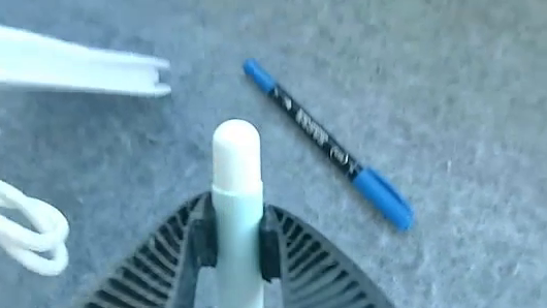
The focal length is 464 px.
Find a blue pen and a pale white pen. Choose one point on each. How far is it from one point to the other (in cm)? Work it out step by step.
Blue pen: at (326, 142), depth ≈ 28.1 cm
Pale white pen: at (236, 187), depth ≈ 12.1 cm
Gap in the image plane ≈ 4.5 cm
Depth gap = 28.1 - 12.1 = 16.0 cm
Straight-line distance = √(gap in the image plane² + depth gap²) = √(4.5² + 16.0²) = 16.6 cm
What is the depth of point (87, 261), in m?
0.270
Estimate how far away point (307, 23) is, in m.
0.318
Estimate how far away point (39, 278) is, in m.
0.268
